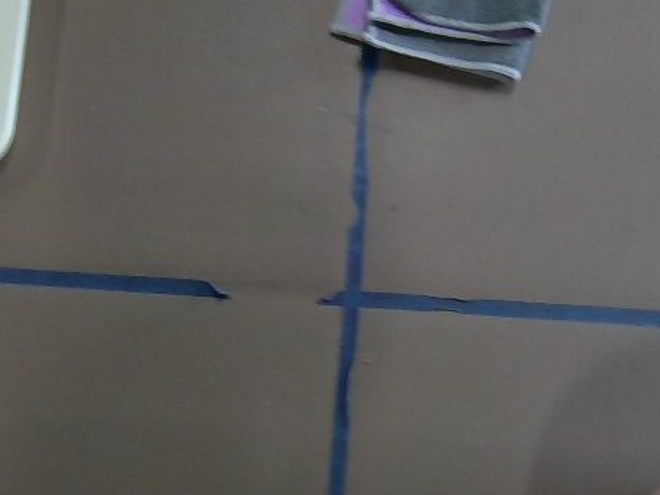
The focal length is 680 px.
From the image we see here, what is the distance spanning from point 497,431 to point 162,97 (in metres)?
0.287

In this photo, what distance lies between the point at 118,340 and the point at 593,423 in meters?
0.285

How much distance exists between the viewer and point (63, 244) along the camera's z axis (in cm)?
40.7

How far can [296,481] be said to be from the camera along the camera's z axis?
387mm

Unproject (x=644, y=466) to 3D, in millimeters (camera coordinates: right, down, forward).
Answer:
(184, 128, 396)

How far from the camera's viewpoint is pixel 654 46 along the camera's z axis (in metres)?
0.445

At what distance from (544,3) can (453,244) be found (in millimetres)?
159

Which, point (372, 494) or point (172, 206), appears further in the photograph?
point (172, 206)

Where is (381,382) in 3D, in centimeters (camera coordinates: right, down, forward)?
(3.0, 8.0, 40.0)

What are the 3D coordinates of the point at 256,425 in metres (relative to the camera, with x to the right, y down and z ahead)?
(-0.043, 0.104, 0.392)

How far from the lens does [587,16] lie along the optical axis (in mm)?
447

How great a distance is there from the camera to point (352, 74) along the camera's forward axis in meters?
0.434

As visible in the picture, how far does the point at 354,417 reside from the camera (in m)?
0.395

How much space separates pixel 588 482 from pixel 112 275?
0.306 meters

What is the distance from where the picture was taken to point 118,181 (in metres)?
0.415

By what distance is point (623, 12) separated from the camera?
1.472ft

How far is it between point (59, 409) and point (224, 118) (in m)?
0.201

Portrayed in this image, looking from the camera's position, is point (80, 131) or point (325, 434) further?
point (80, 131)

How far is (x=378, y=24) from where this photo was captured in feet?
1.408

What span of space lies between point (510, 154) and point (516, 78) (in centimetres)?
4.7
